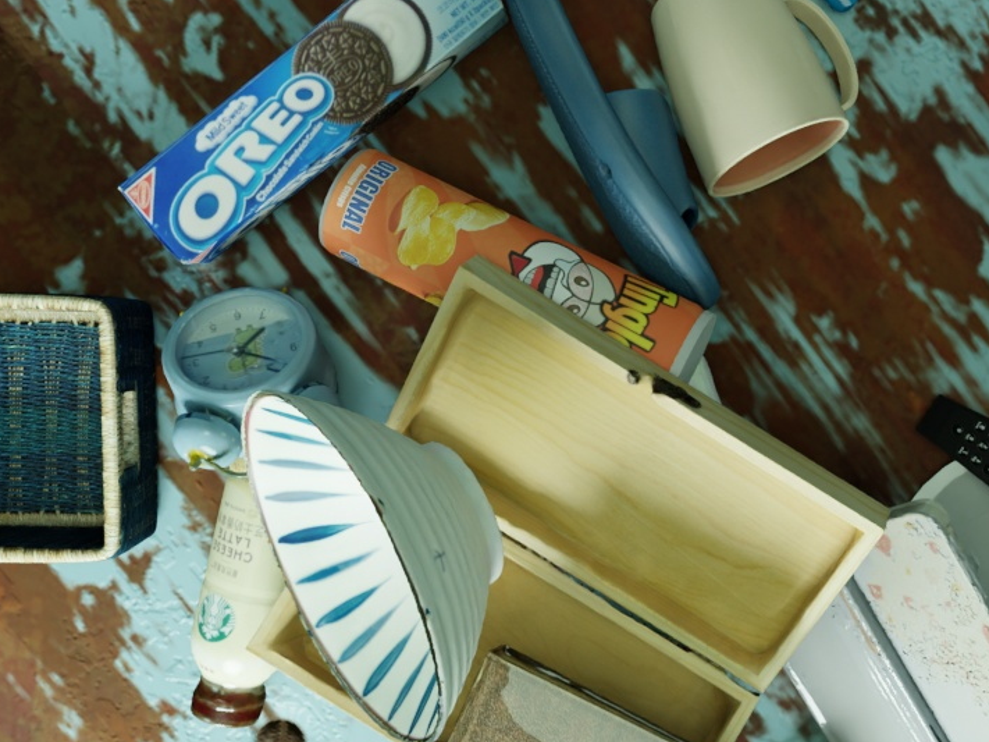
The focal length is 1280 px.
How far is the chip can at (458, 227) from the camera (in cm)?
69.0
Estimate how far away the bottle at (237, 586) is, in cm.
73.0
